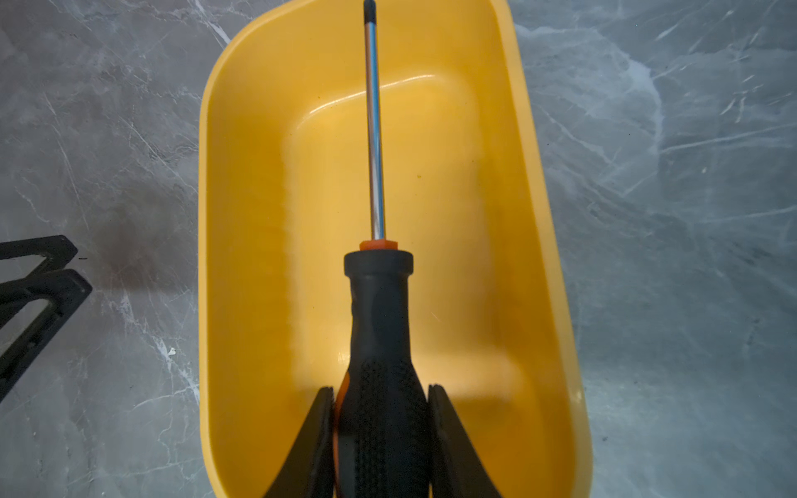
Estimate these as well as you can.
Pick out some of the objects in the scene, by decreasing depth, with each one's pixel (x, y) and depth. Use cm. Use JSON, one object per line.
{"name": "yellow plastic bin", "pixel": [284, 191], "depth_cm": 20.2}
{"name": "black plastic part", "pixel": [384, 444], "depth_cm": 7.6}

